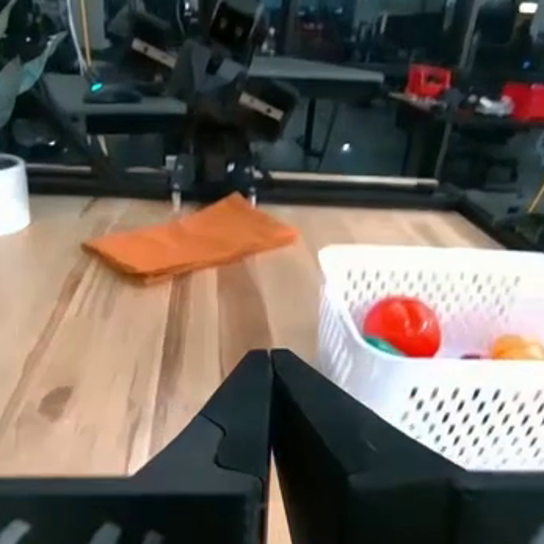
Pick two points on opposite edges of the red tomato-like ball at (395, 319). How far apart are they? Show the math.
Physical span ≈ 5.2 cm
Edges: (371, 308), (439, 340)
Apparent span = √((439 − 371)² + (340 − 308)²) = 75 px
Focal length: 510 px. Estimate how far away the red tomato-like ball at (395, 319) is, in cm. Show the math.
Depth = focal length × physical span / apparent span = 510 × 5.2 / 75 = 35.4 cm
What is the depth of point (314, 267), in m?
0.549
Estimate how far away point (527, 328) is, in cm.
39.5
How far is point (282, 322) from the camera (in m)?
0.444
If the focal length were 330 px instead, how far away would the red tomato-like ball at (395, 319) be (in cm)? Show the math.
Depth = focal length × physical span / apparent span = 330 × 5.2 / 75 = 22.9 cm
